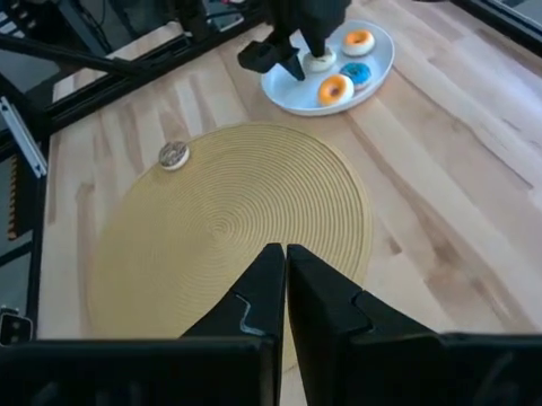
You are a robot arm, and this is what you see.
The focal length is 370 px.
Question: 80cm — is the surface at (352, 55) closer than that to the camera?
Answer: yes

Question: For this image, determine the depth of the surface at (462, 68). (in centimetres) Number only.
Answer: 49.0

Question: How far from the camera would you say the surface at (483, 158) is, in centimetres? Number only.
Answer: 41.0

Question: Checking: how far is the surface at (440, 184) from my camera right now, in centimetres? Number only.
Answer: 40.9

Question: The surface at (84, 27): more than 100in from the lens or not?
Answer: no

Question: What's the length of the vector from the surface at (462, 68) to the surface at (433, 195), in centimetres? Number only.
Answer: 20.4

